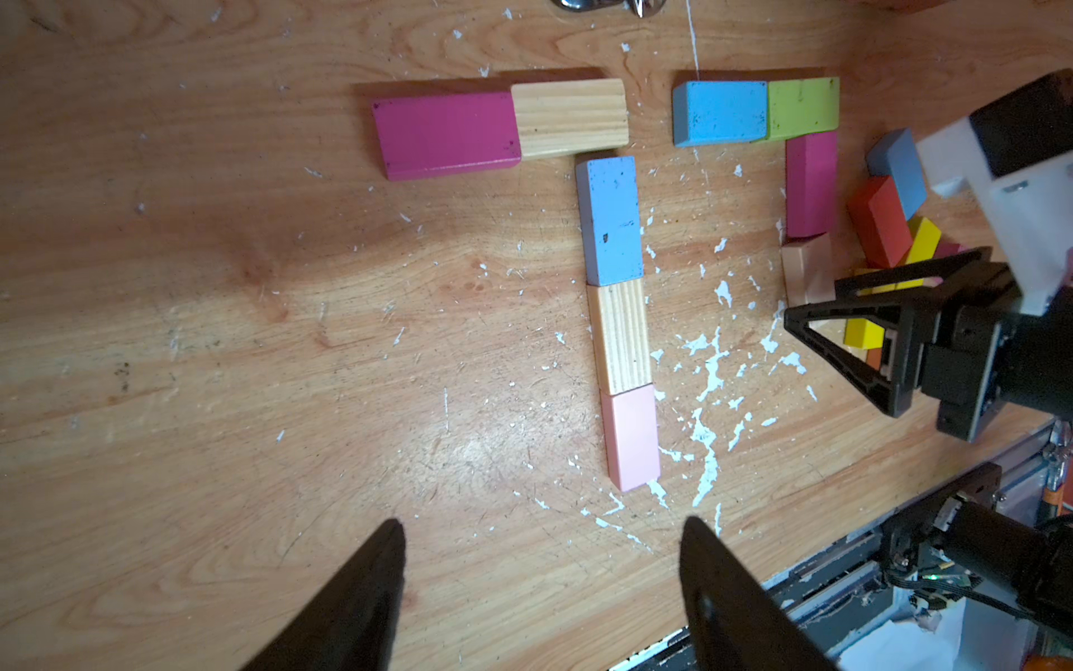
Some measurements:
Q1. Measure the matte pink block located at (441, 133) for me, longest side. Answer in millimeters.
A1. 59

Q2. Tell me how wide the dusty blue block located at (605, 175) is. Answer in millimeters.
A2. 31

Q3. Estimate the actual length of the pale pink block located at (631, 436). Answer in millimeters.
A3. 58

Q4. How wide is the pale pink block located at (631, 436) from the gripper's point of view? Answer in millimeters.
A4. 33

